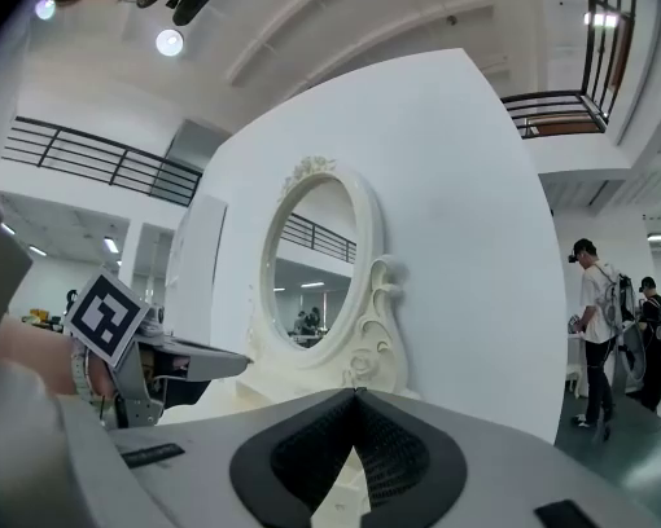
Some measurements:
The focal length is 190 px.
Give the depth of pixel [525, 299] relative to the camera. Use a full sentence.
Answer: From the viewpoint of this photo, pixel [525, 299] is 24.4 cm away.
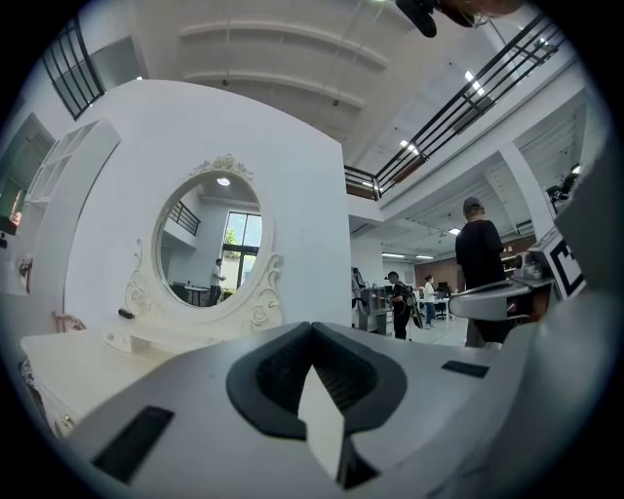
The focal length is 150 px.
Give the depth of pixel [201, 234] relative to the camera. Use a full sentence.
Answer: From the viewpoint of this photo, pixel [201, 234] is 52.8 cm away.
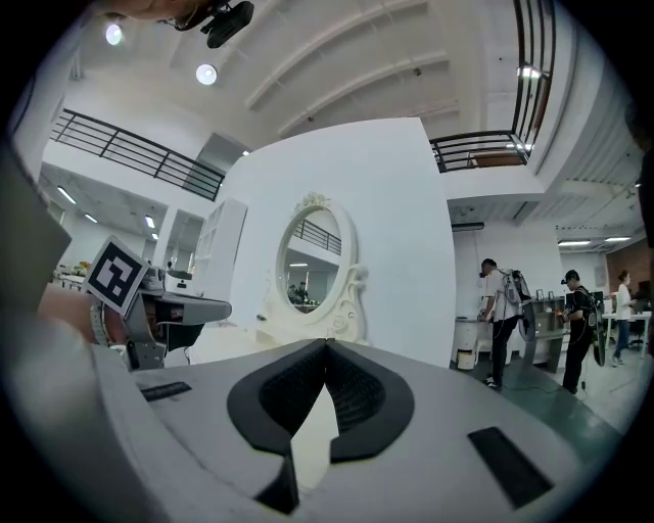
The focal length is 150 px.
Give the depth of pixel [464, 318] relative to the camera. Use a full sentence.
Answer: From the viewpoint of this photo, pixel [464, 318] is 191.4 cm away.
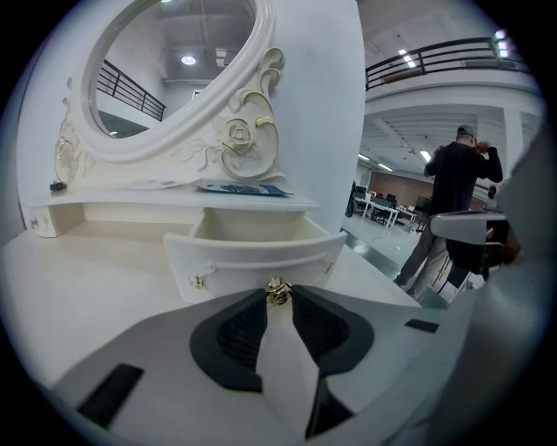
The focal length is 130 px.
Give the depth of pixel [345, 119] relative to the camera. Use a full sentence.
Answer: From the viewpoint of this photo, pixel [345, 119] is 32.5 cm away.
